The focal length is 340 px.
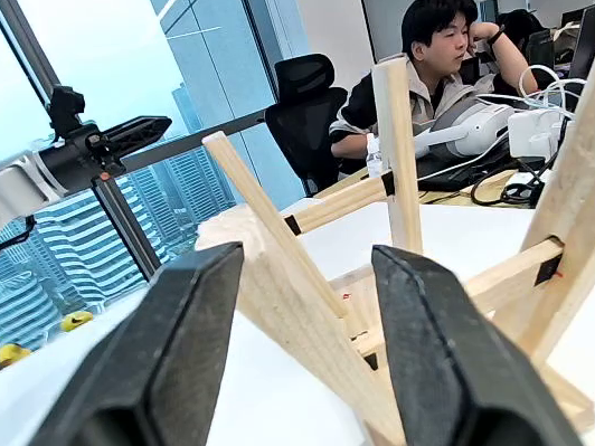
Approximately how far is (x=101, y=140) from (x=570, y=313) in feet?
1.479

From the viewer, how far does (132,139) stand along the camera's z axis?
0.411 meters

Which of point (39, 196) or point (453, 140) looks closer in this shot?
point (39, 196)

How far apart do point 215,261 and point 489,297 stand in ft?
0.427

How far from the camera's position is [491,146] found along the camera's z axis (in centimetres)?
64.1

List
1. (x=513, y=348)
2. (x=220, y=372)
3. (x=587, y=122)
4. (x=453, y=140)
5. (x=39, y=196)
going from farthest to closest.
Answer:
(x=453, y=140), (x=39, y=196), (x=587, y=122), (x=220, y=372), (x=513, y=348)

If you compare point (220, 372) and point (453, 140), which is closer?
point (220, 372)

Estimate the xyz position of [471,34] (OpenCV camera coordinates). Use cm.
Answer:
(49.9, -54.1, 98.0)

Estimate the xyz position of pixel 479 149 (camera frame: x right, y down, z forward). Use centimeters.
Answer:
(34.8, -14.1, 64.7)

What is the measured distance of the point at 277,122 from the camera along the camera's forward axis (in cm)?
136.5

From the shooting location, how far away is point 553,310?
0.528 feet

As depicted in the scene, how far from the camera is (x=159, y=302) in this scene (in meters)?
0.064

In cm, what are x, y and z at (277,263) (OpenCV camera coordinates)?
(-0.7, 1.4, 11.9)

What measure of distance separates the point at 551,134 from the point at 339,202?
0.516m

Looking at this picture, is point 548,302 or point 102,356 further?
point 548,302

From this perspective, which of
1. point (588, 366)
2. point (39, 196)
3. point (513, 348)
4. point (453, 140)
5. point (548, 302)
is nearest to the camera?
point (513, 348)

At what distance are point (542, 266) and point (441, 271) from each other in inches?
4.58

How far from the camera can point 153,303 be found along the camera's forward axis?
6.4 cm

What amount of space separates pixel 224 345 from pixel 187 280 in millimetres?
22

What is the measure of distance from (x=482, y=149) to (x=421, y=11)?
55.1 cm

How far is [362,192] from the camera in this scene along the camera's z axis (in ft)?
0.650

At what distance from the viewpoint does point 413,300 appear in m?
0.067

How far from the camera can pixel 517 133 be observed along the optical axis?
0.550 meters
